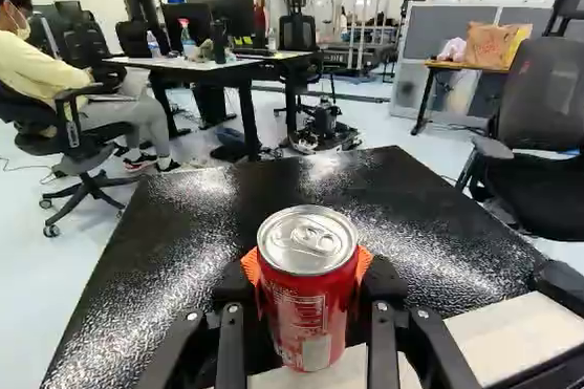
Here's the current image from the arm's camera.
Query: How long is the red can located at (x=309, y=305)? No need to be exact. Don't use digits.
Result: four inches
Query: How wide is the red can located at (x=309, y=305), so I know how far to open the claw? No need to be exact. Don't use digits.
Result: two inches
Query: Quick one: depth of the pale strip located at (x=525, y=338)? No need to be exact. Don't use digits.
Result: eight inches
